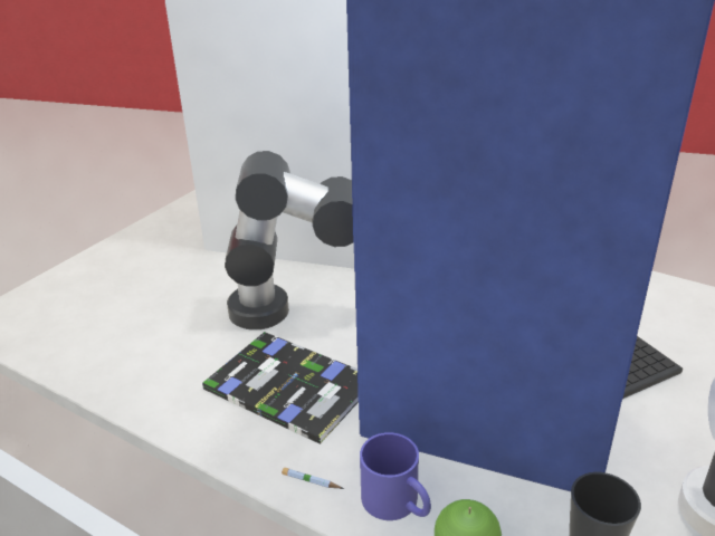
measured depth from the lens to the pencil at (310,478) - 38.2 inches.
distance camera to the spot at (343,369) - 45.4 inches.
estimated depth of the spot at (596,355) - 32.6 inches.
